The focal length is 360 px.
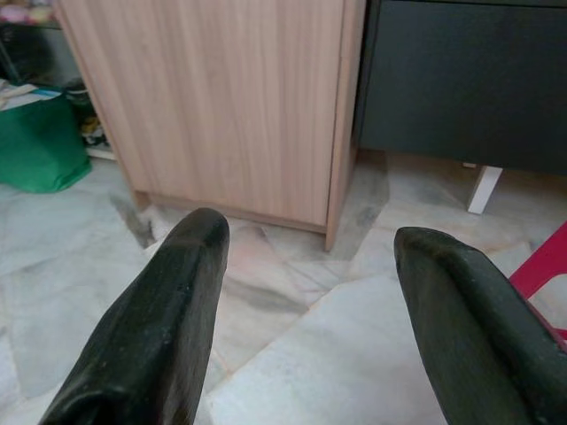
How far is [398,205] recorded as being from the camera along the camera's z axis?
40.83 inches

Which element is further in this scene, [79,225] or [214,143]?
[79,225]

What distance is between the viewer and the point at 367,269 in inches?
34.09

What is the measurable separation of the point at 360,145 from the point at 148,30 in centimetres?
50.8

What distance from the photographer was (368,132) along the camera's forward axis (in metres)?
0.838

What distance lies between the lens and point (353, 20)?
0.562 m

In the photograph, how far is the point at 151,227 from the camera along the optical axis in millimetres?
979

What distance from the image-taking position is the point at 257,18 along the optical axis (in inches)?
22.93

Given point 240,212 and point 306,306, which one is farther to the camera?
point 240,212

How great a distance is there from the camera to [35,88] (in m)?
1.090

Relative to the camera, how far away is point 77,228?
97.6 cm

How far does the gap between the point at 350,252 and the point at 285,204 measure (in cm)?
21.0

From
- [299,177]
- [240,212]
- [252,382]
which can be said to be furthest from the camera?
[240,212]

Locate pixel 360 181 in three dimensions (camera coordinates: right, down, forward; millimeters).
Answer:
(229, -94, 1126)

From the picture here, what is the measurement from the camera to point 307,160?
744 millimetres

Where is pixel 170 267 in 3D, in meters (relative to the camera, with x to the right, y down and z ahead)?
(-0.022, 0.011, 0.068)

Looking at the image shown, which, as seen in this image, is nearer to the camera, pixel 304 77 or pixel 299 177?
pixel 304 77

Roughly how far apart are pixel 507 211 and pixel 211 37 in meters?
0.897

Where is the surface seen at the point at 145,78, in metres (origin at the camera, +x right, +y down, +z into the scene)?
(-0.282, -0.266, 0.721)

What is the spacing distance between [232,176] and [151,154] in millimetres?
207

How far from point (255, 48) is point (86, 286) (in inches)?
25.74

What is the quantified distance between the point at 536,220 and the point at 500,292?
1123 mm

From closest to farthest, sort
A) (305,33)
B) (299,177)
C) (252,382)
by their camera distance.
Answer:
(305,33), (252,382), (299,177)
